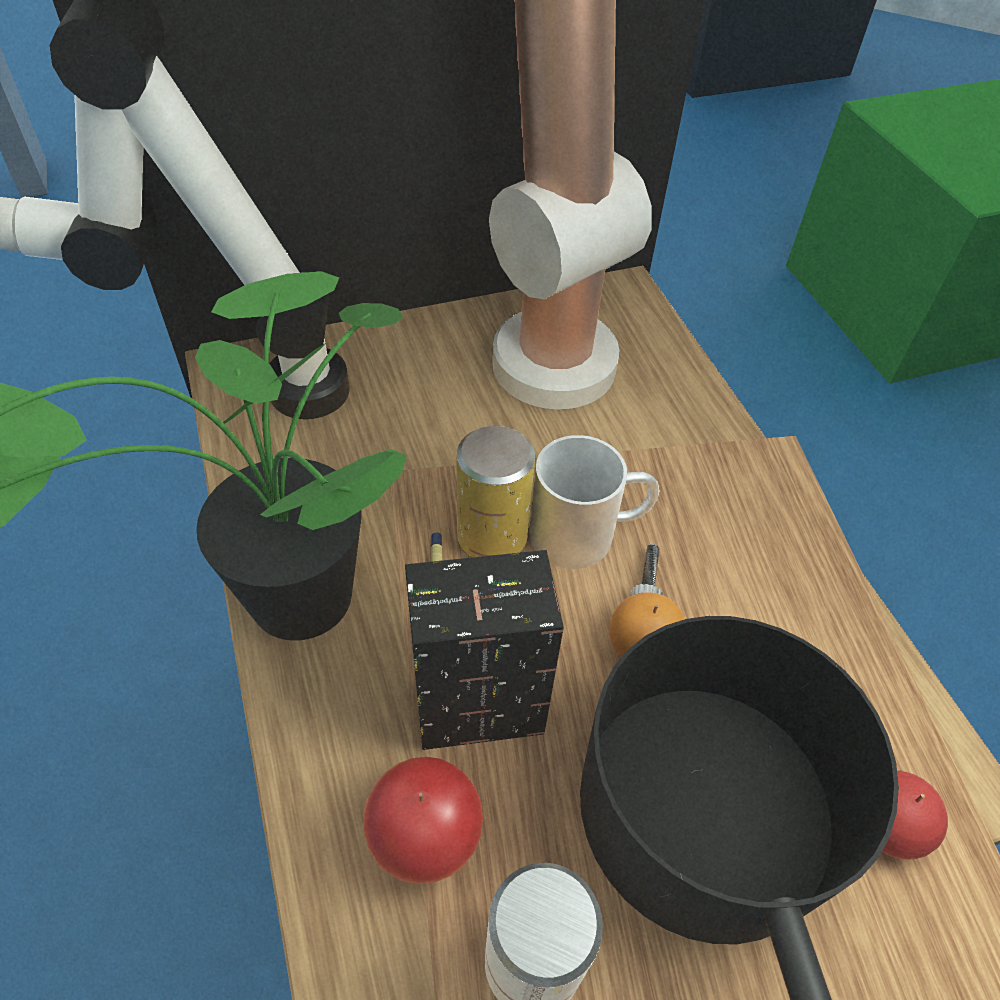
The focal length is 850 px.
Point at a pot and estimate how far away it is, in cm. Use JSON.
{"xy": [736, 786], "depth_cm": 66.4}
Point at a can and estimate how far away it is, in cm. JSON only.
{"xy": [541, 934], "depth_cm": 48.6}
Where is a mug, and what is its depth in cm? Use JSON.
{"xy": [581, 480], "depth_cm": 80.8}
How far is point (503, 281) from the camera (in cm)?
103.1
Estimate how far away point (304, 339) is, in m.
0.819
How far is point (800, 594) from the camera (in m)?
0.782
